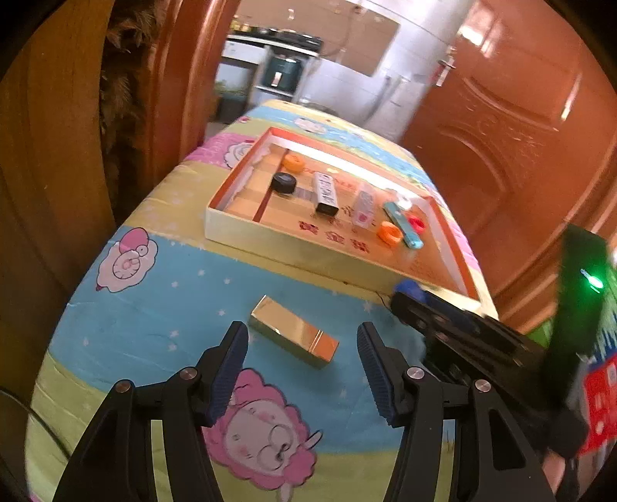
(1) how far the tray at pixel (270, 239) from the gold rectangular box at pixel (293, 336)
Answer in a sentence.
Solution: The estimated distance from the gold rectangular box to the tray is 3.0 inches.
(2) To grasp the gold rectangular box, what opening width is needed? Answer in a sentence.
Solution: The gold rectangular box measures 0.9 inches across.
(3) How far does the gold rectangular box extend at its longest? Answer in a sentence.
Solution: The longest side of the gold rectangular box is approximately 2.4 inches.
